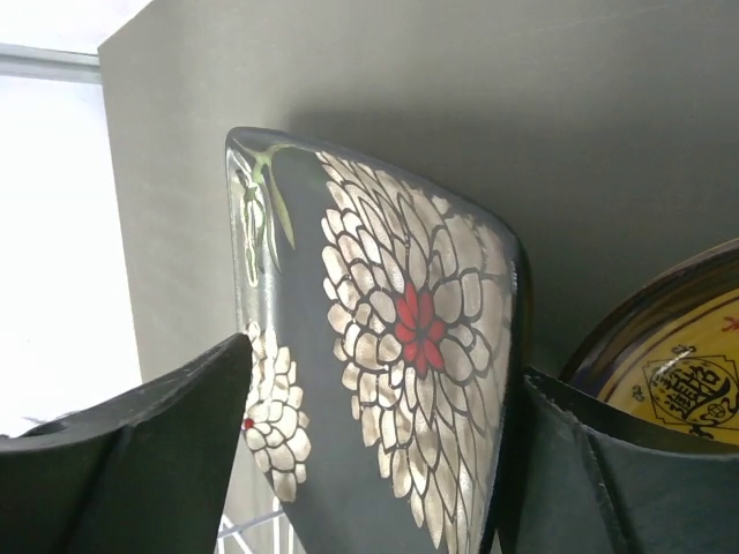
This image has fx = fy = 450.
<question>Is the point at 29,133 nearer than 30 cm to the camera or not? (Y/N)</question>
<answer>N.</answer>
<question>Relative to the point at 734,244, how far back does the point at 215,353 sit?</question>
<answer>Approximately 2.5 cm.</answer>
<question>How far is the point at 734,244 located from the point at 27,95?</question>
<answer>Approximately 69.8 cm.</answer>
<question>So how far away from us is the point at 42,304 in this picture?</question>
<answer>Approximately 60.0 cm.</answer>
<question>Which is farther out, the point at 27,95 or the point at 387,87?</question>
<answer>The point at 27,95.</answer>
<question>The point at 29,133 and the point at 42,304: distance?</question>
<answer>Approximately 22.0 cm.</answer>
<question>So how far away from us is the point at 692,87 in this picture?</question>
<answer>Approximately 9.8 cm.</answer>
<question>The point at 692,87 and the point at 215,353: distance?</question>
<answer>Approximately 12.9 cm.</answer>
